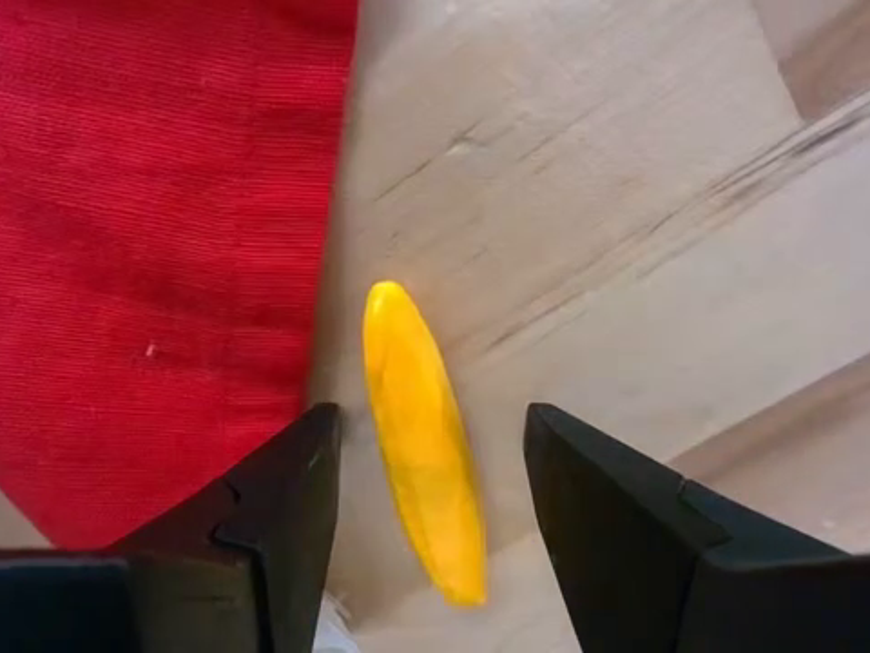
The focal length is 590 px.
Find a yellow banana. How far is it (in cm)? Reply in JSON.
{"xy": [408, 383], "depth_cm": 10.1}
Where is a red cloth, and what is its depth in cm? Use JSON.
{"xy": [73, 147], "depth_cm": 8.7}
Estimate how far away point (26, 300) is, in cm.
9.5
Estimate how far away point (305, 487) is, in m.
0.076
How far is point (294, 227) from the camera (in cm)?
9.2
